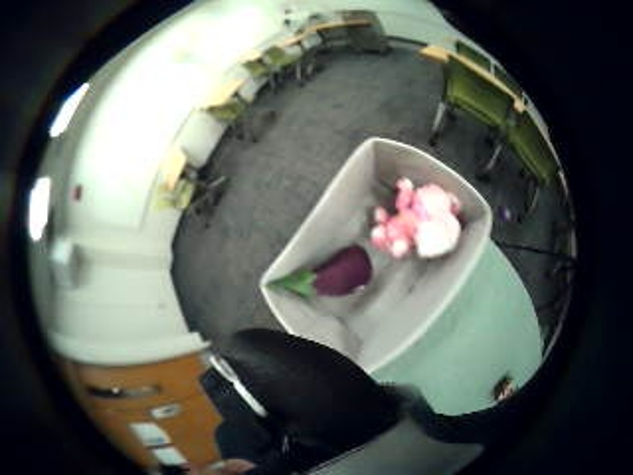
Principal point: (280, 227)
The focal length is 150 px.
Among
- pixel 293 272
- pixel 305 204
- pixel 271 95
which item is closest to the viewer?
pixel 293 272

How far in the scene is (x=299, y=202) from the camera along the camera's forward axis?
1313 millimetres

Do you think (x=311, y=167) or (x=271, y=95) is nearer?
(x=311, y=167)

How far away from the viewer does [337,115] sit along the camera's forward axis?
1.285 metres

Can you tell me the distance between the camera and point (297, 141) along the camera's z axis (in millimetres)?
1448

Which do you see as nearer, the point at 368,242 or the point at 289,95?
the point at 368,242

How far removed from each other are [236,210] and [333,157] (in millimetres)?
1139

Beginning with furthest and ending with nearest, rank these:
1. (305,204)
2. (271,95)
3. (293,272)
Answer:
1. (271,95)
2. (305,204)
3. (293,272)

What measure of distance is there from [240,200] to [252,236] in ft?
1.515

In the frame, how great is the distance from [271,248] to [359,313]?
108.5cm

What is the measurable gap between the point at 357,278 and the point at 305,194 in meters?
1.073

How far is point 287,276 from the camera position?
31.1 cm

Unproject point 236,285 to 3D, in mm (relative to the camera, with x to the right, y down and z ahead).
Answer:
(-464, 608, 1491)

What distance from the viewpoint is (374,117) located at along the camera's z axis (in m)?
1.095

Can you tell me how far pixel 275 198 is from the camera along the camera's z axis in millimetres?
1442

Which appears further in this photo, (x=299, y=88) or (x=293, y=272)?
(x=299, y=88)

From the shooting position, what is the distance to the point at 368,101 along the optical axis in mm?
1146

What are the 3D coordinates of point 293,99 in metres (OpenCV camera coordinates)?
(0.162, -1.675, 1.629)

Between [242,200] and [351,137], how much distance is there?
1.272m

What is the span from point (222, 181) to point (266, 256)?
3.904ft

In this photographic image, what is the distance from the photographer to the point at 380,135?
105.2 centimetres

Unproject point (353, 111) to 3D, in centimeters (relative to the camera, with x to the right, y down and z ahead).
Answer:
(72.2, -116.8, 121.3)

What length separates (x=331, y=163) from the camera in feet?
4.039
